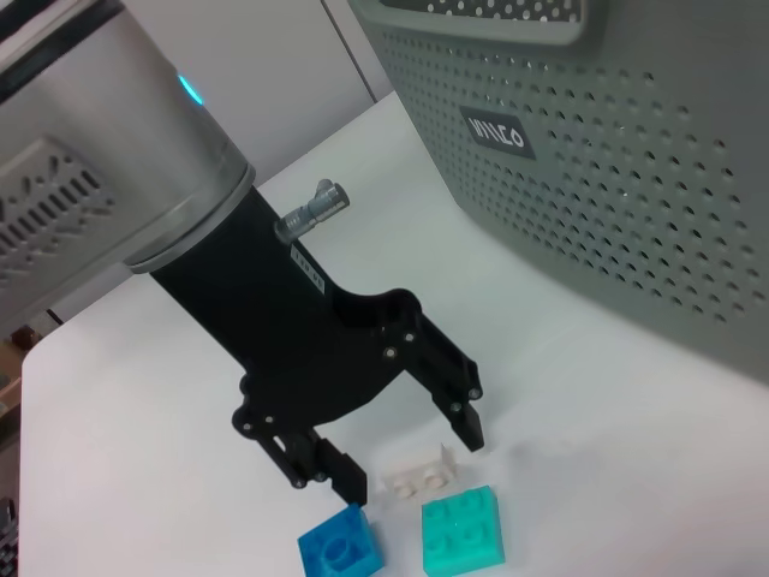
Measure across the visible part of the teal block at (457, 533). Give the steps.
Actual span ≈ 3.2 cm
Edge pixels: (423, 542), (499, 523)
Apparent span = √((499 − 423)² + (542 − 523)²) = 78 px
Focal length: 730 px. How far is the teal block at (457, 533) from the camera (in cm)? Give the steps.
Distance = focal length × actual span ÷ apparent span = 730 × 3.2 ÷ 78 = 29.9 cm
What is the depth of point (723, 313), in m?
0.27
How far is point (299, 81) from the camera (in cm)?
73.2
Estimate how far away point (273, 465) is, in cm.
39.7
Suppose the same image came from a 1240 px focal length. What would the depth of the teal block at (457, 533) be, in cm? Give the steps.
Distance = focal length × actual span ÷ apparent span = 1240 × 3.2 ÷ 78 = 50.9 cm
